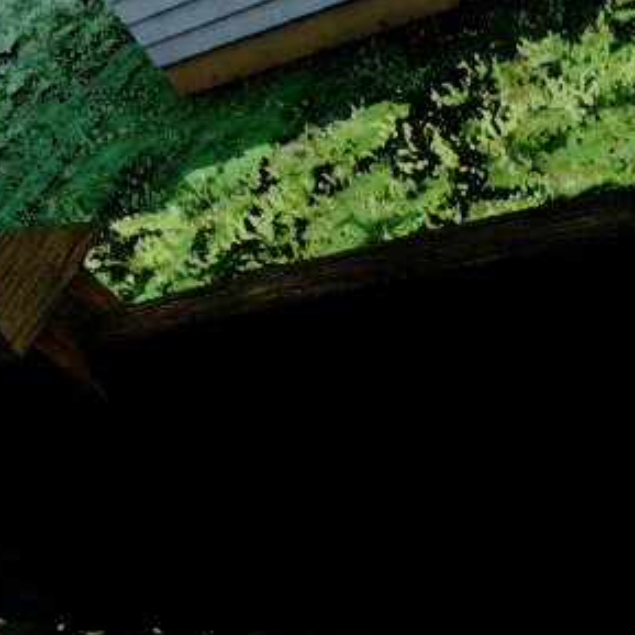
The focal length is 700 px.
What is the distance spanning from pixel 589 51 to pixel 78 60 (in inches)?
346

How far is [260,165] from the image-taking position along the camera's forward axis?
19.9 feet

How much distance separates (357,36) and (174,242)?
2.69m

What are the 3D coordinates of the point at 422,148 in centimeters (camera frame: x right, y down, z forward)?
(79, -124, 496)

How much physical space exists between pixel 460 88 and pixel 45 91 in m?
7.64

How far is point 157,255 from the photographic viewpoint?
577cm

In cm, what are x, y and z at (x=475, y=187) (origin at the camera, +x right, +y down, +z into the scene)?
(105, -86, 443)

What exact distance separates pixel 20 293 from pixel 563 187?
341 centimetres

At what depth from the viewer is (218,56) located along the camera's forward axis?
7250mm

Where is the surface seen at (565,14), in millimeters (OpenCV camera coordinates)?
(1983, -2427, 5218)

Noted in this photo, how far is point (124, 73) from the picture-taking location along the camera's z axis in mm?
9523

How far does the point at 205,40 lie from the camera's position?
7.12m

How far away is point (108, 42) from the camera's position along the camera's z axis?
10803 millimetres

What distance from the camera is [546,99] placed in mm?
4619

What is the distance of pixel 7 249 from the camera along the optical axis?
1399 millimetres

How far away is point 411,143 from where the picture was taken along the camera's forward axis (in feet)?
16.2
